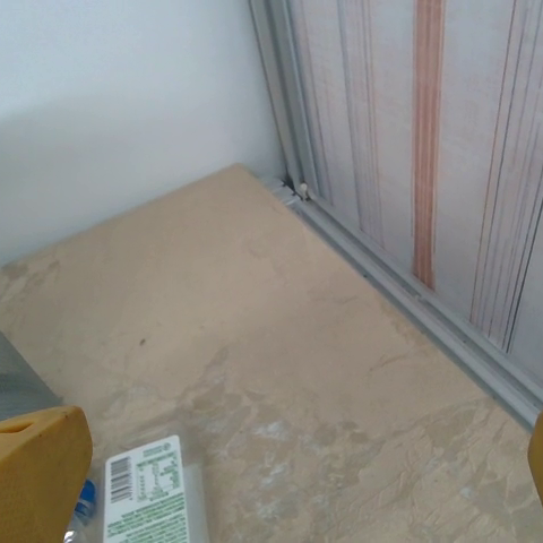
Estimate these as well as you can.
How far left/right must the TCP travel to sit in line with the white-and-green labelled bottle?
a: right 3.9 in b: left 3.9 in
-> b
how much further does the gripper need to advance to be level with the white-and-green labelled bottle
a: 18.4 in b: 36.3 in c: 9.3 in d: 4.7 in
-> d
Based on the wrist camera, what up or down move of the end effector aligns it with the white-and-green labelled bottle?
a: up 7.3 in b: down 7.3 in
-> b
